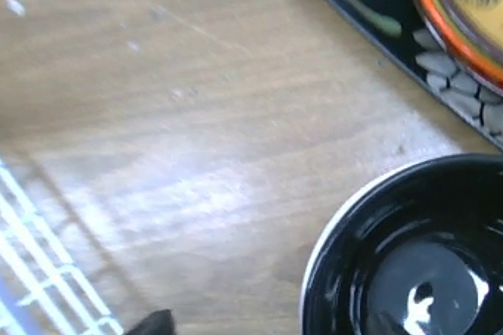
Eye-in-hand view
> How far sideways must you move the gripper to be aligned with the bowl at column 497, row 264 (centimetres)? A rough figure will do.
From here, 9 centimetres to the right.
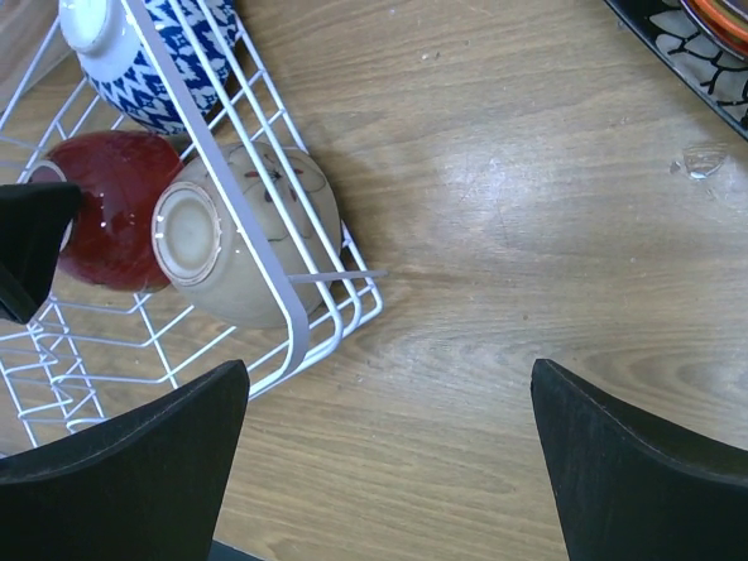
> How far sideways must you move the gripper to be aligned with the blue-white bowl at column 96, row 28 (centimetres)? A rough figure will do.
From here, 17 centimetres to the left.
